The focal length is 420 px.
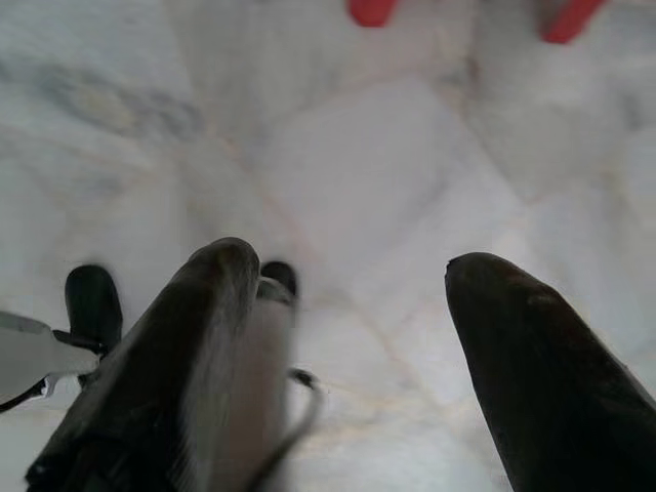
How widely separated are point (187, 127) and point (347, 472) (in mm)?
584

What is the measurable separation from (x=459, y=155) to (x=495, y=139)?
5.9 cm

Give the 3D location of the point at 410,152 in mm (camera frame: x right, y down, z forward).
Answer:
(129, -130, 620)

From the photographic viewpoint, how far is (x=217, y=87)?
615 mm

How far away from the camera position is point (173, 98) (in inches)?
24.23

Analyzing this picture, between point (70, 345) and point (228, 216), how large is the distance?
262 millimetres

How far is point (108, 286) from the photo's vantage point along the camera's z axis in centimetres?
61.7

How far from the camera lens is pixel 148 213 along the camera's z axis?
623 mm

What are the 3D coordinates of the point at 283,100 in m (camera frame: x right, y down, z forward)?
(-0.061, -0.206, 0.615)

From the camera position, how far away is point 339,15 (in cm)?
61.0

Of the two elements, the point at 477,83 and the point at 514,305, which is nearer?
the point at 514,305

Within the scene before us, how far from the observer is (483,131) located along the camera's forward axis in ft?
2.03

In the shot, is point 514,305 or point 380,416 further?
point 380,416

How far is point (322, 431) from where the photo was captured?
636mm

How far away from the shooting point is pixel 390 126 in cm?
61.8

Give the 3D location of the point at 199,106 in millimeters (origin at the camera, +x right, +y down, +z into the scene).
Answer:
(-187, -198, 616)

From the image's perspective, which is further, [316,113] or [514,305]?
[316,113]

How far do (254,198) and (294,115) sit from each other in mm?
138

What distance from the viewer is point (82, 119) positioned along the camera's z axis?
24.29 inches

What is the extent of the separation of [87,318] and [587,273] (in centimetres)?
75.0

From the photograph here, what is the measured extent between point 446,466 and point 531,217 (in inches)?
16.07
